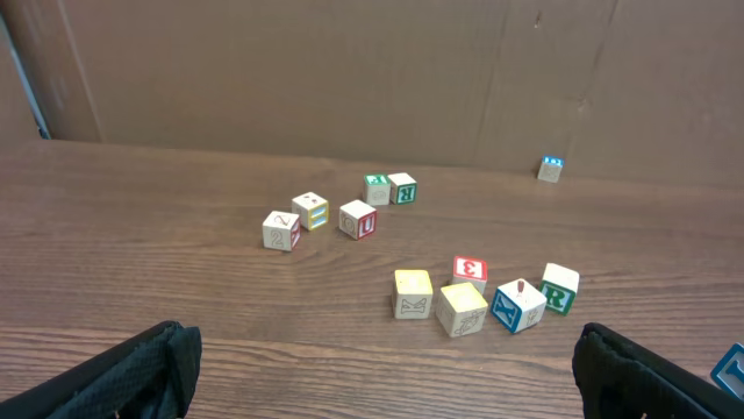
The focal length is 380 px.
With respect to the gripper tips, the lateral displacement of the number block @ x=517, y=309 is 0.120 m right.
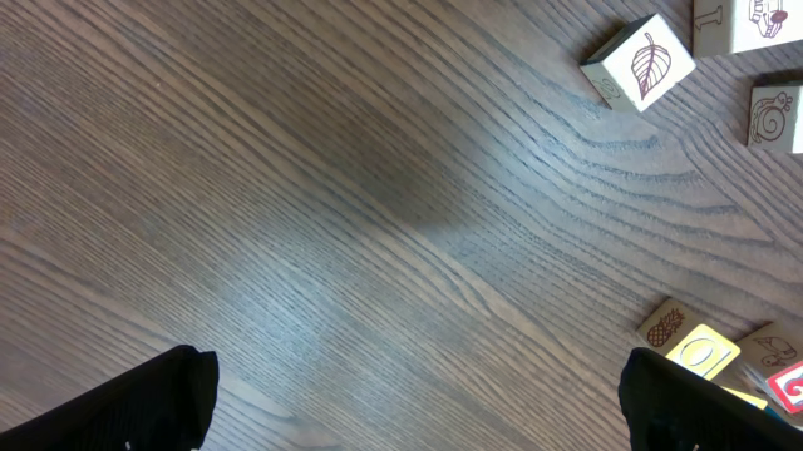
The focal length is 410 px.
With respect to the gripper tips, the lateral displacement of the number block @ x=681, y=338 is 0.151 m right.
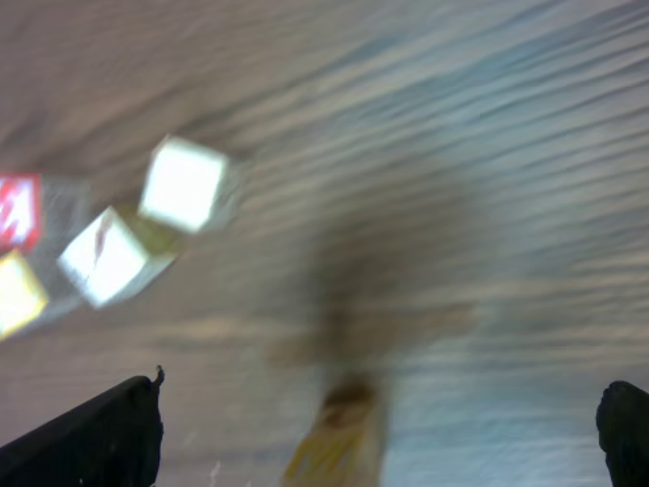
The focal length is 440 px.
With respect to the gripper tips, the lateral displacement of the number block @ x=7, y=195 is 0.175 m left.
